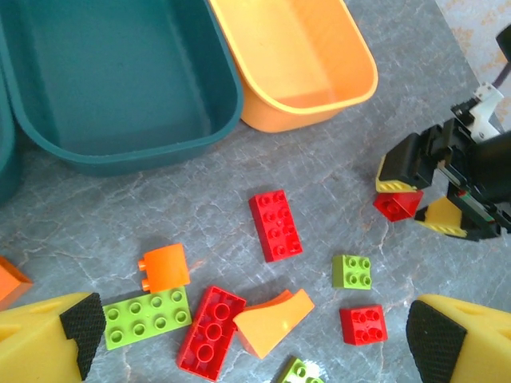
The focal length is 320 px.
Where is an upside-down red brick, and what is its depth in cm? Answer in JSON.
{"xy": [210, 330], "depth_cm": 24.7}
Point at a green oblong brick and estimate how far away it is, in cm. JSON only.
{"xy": [146, 319], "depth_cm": 24.1}
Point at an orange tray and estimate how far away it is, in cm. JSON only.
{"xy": [295, 56], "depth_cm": 38.4}
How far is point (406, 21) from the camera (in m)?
0.499
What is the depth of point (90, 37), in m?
0.300
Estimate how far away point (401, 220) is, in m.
0.372
